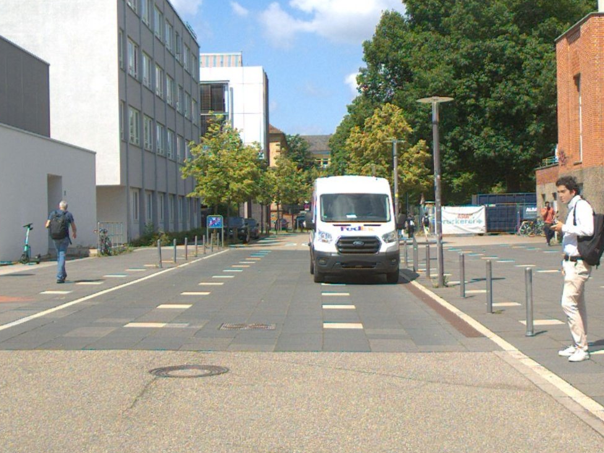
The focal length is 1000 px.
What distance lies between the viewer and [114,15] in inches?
2028

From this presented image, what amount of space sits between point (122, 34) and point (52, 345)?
143 feet

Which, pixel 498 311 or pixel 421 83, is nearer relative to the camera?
pixel 498 311

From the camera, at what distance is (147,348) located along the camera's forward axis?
11.4 metres

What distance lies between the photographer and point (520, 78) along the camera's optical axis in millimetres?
69139

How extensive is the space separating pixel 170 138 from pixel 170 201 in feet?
13.8

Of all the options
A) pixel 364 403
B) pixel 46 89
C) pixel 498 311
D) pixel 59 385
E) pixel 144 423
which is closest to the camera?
pixel 144 423

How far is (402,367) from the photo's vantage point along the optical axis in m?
10.0

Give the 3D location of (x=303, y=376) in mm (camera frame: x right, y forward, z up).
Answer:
(12, 9422, -1347)

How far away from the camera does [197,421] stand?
7.45 m

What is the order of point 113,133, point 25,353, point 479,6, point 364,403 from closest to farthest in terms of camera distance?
point 364,403
point 25,353
point 113,133
point 479,6

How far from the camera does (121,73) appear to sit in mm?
52500

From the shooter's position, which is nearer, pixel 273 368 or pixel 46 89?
pixel 273 368

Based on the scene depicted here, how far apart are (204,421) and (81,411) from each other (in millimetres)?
1016

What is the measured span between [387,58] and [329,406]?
6909cm

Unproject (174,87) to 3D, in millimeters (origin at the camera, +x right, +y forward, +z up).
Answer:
(-9227, 71835, 9545)

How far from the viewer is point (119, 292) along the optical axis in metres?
20.1

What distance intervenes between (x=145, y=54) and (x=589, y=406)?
2172 inches

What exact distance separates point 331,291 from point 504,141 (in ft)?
169

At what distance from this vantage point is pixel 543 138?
225ft

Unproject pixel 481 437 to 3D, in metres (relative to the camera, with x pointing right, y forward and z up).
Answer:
(1.25, 6.93, -1.39)

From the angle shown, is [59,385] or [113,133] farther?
[113,133]

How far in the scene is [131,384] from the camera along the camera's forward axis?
910 cm
